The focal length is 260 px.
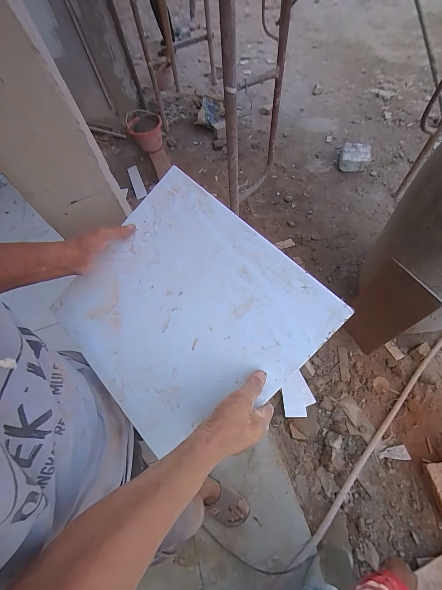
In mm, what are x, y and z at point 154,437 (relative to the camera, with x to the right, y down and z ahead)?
(-104, 224, 401)

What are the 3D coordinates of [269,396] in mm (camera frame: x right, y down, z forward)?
(70, 148, 374)

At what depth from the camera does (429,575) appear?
0.899m

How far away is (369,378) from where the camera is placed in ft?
4.085

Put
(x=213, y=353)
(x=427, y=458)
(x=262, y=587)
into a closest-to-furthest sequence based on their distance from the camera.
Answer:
(x=213, y=353), (x=262, y=587), (x=427, y=458)

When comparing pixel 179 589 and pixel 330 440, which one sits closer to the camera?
pixel 179 589

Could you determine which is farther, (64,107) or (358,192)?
(358,192)

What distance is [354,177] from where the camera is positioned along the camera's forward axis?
1.960 m

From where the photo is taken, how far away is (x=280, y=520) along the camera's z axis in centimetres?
91.8

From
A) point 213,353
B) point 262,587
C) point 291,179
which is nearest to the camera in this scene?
point 213,353

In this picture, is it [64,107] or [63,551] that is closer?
[63,551]

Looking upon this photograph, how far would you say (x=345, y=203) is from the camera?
5.924 feet

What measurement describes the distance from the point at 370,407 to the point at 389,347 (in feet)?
1.072

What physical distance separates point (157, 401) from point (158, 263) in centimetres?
23.3

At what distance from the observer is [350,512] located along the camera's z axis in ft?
3.276

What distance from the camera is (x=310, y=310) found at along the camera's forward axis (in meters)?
0.377

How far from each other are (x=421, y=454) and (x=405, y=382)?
29.4cm

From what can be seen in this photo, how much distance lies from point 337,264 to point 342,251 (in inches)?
5.53

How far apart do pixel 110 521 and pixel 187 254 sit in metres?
0.357

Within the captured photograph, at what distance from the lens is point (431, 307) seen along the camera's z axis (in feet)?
3.005

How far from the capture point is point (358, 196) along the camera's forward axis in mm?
1872

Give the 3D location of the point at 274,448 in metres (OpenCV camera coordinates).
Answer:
(0.219, 0.629, 1.046)

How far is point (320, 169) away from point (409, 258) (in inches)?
58.02
